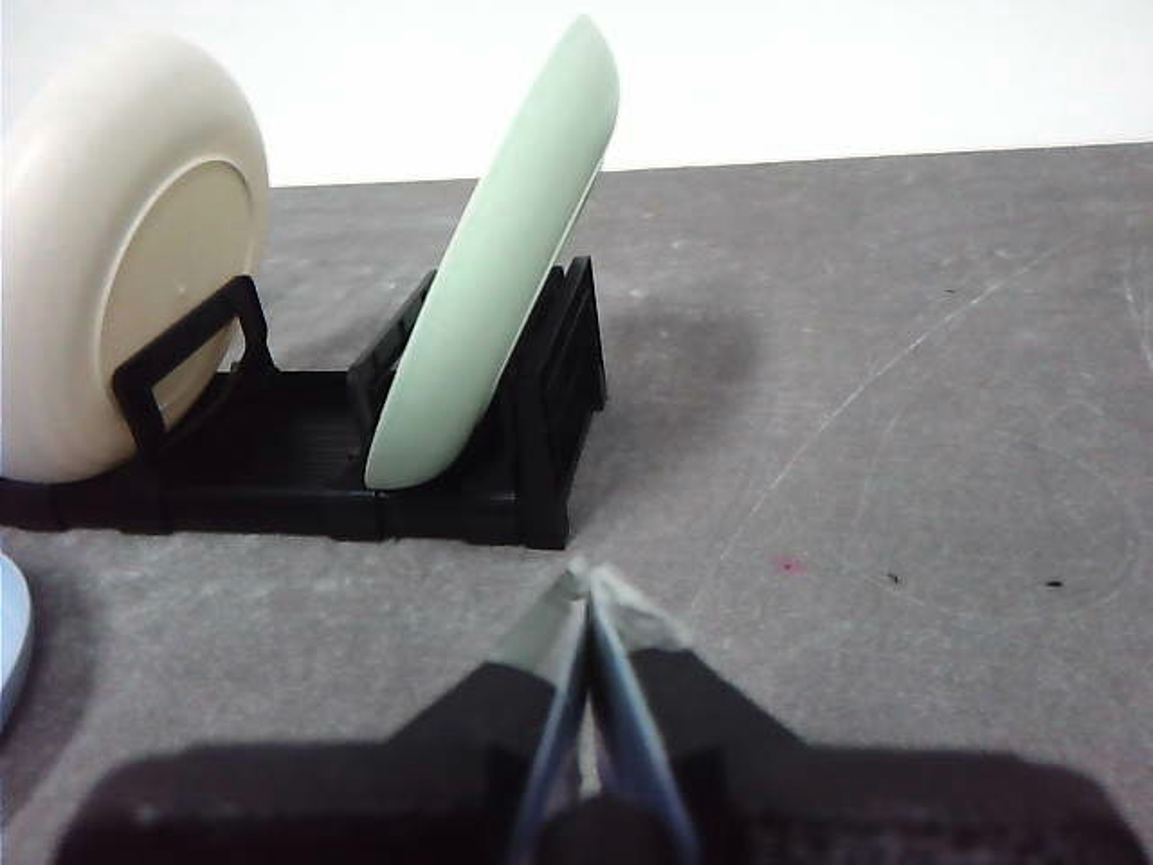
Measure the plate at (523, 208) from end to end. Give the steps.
Actual size ≈ 17.1 cm
Opposite edges: (391, 487), (603, 39)
Apparent size = √((603 - 391)² + (487 - 39)²) = 496 px
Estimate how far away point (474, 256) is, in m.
0.234
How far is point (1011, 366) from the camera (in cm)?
40.3
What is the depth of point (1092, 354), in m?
0.404
